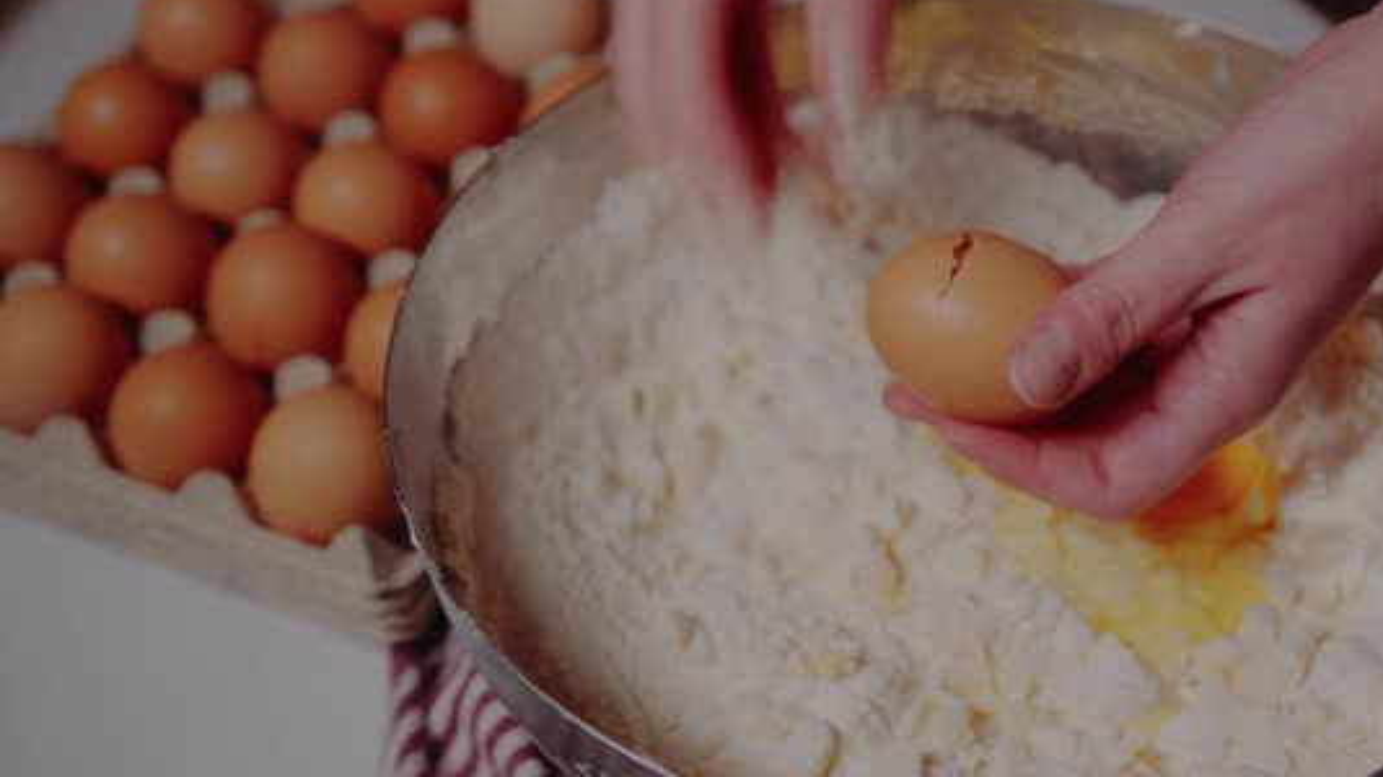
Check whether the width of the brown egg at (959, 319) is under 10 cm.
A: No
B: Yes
B
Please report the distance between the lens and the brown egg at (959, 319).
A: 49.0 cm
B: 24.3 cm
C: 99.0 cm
A
